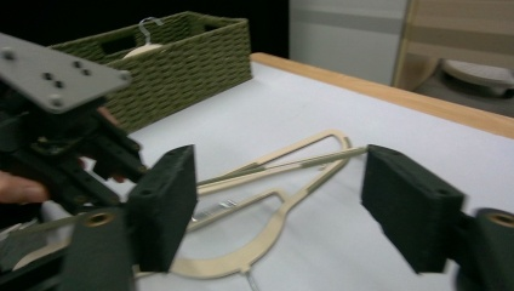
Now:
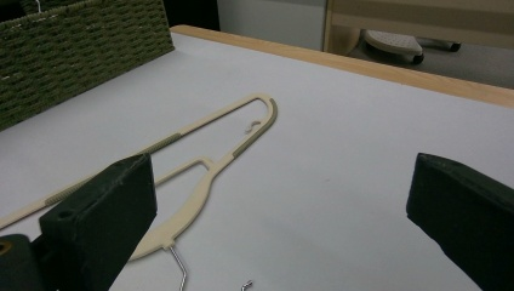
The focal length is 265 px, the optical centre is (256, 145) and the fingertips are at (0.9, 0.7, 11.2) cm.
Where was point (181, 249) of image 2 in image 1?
[255, 276]
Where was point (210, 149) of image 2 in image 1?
[285, 182]
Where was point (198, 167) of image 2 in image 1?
[273, 199]
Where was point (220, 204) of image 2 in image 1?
[293, 238]
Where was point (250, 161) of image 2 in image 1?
[322, 200]
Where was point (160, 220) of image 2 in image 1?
[239, 243]
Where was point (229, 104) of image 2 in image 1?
[305, 139]
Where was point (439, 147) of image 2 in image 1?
out of view
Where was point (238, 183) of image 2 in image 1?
[311, 220]
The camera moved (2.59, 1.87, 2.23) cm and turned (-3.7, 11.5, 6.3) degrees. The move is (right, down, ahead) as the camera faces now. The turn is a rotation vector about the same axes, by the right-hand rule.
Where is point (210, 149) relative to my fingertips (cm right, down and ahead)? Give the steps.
In image 1: (285, 182)
Lens distortion: small
With the camera's turn undone = (285, 182) rotated by (3.7, -11.5, -6.3) degrees = (235, 164)
Parallax in x = 235 - 210 = 25 px
Pixels from centre = 235 - 256 = -21 px
Depth = (focal length · move right - pixels from centre · move ahead) / parallax = (265 · 2.59 - (-21) · 2.23) / 25 = (686.35 - (-46.83)) / 25 = 733.18 / 25 = 29.3 cm
Right of the camera = (x - centre x) · depth / focal length = (210 - 256) · 29.3 / 265 = -5.1 cm
Down from the camera = (y - centre y) · depth / focal length = (149 - 145) · 29.3 / 265 = 0.4 cm
Offset = (right, down, depth) - fingertips = (-5.1, 0.4, 29.3) - (0.9, 0.7, 11.2) = (-6.0, -0.3, 18.1) cm
Is that point where the fingertips would close? no
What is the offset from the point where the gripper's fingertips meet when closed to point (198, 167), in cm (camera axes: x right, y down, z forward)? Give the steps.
In image 1: (273, 199)
Lens distortion: small
With the camera's turn undone = (273, 199) rotated by (3.7, -11.5, -6.3) degrees = (225, 182)
Parallax in x = 225 - 198 = 27 px
Pixels from centre = 225 - 256 = -31 px
Depth = (focal length · move right - pixels from centre · move ahead) / parallax = (265 · 2.59 - (-31) · 2.23) / 27 = (686.35 - (-69.13)) / 27 = 755.48 / 27 = 28.0 cm
Right of the camera = (x - centre x) · depth / focal length = (198 - 256) · 28.0 / 265 = -6.1 cm
Down from the camera = (y - centre y) · depth / focal length = (167 - 145) · 28.0 / 265 = 2.3 cm
Offset = (right, down, depth) - fingertips = (-6.1, 2.3, 28.0) - (0.9, 0.7, 11.2) = (-7.0, 1.6, 16.8) cm
Is that point where the fingertips would close? no
